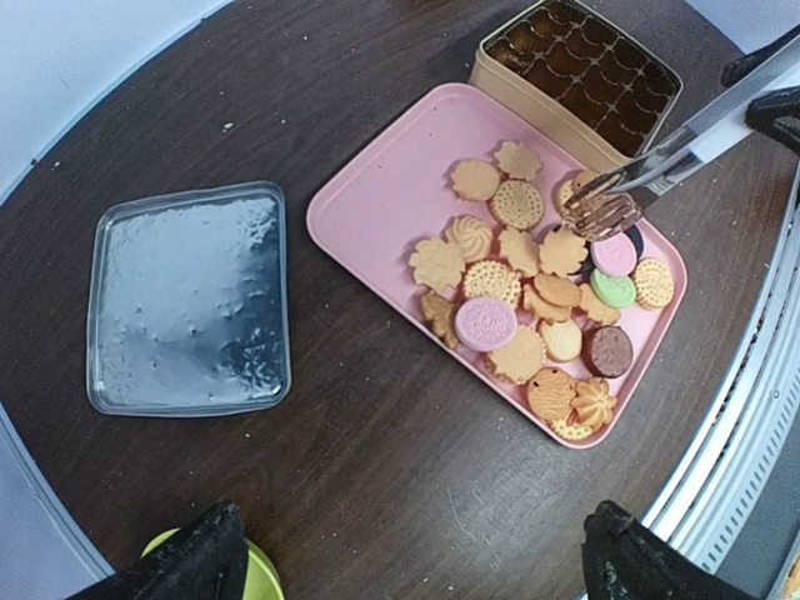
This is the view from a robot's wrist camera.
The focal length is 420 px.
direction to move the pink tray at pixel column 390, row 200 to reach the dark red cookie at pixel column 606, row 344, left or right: right
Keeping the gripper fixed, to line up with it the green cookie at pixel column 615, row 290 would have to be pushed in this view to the left.
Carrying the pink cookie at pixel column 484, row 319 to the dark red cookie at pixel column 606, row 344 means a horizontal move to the right in the frame.
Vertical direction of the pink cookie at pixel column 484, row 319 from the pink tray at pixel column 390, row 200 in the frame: down
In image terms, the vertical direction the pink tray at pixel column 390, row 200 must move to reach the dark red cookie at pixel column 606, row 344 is down.
